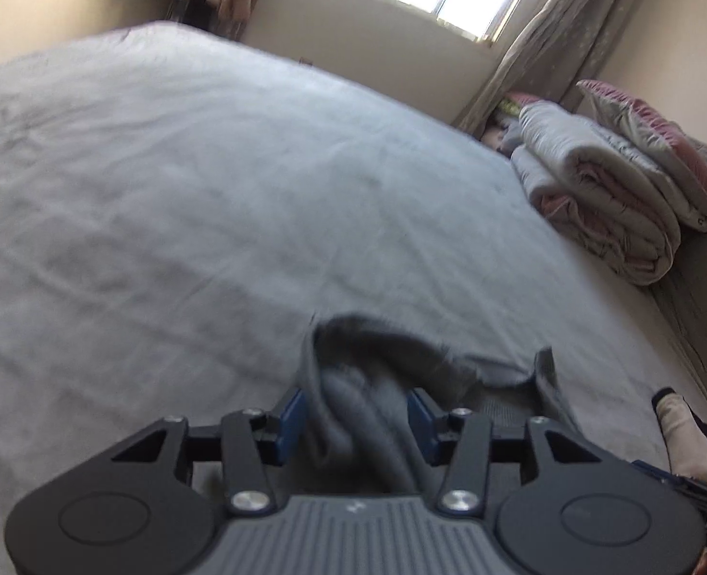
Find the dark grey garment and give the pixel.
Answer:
(359, 405)

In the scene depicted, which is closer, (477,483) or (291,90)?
(477,483)

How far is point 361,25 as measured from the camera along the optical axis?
5.657ft

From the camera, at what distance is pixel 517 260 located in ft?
1.637

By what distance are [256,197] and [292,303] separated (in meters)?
0.141

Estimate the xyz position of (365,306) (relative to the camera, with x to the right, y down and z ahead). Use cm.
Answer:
(0.9, 1.5, 28.3)

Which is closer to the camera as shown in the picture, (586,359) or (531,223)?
(586,359)

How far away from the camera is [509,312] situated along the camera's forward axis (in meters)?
0.375

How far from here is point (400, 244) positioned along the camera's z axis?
37.9 centimetres

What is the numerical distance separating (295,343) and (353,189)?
0.267 meters

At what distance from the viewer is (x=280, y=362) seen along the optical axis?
213mm

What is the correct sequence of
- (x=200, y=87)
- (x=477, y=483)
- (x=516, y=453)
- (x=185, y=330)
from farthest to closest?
(x=200, y=87), (x=185, y=330), (x=516, y=453), (x=477, y=483)

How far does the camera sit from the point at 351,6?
1657 mm

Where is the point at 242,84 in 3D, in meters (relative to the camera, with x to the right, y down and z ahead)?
(-0.230, -0.428, 0.644)

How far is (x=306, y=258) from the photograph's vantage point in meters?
0.299

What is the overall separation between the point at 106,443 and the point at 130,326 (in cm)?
7.5

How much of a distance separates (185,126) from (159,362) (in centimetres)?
35.9

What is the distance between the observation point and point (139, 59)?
597 mm
